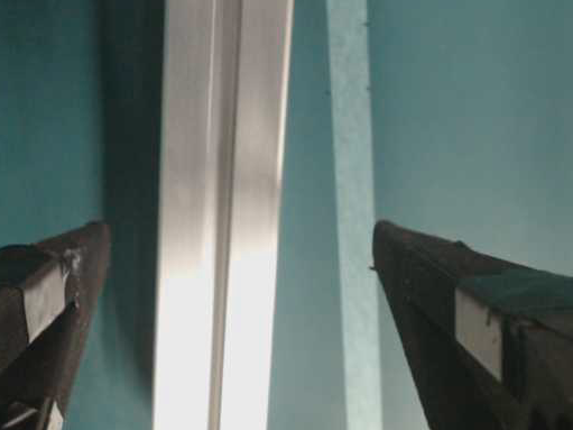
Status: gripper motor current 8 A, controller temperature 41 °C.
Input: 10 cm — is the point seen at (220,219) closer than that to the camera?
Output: No
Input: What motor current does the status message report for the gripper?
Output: The reported gripper motor current is 8 A.
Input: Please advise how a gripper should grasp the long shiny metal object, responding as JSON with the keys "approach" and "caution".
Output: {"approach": "Align the fingers on either side of its long edges and close them gently across its narrow dimension.", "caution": "Its smooth surface may slip, so confirm a secure hold before lifting."}
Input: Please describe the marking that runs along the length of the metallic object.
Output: A dark lengthwise line or groove runs along the metallic object.
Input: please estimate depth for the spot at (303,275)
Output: I'd estimate 24.4 cm.
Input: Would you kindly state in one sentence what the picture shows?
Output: The picture shows a long, shiny silver metal strip on a teal surface beside a pale stripe, with two dark gripper fingers at the left and right edges.
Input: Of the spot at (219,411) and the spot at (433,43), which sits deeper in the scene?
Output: The spot at (433,43), by depth.
